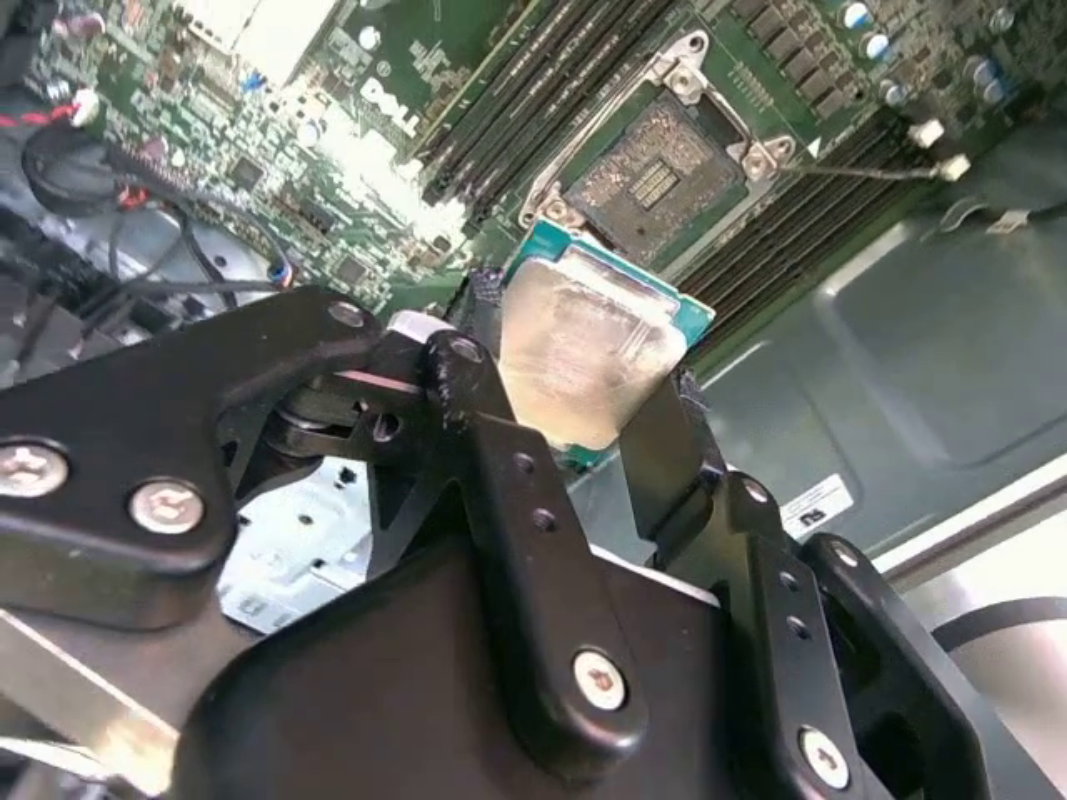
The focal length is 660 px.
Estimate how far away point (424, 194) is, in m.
0.269
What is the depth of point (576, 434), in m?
0.159
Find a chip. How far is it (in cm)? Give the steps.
Pixel: (669, 167)
Edges: (604, 235), (708, 131)
Size in the image = √((708 - 604)² + (235 - 131)²) = 147 px
Physical size ≈ 5.8 cm
Distance from the camera = focal length · physical size / size in the image = 660 · 5.8 / 147 = 26.0 cm
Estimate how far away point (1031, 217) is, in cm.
23.8
